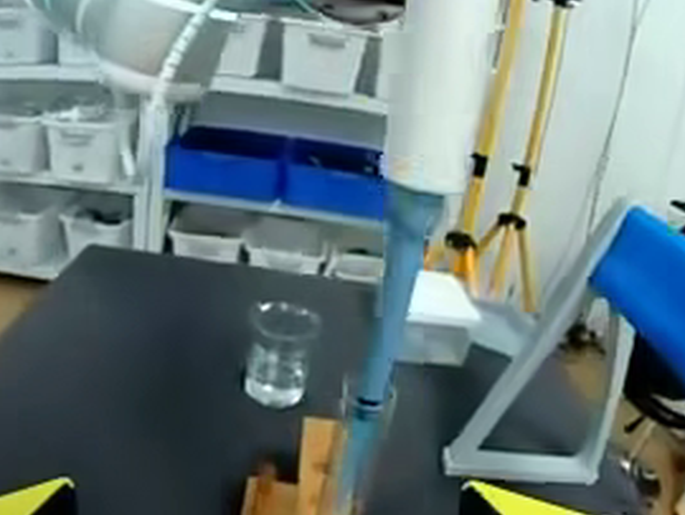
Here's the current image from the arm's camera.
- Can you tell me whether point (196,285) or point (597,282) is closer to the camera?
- Point (597,282)
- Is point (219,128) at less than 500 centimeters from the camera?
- Yes
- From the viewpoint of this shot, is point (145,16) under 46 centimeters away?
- Yes
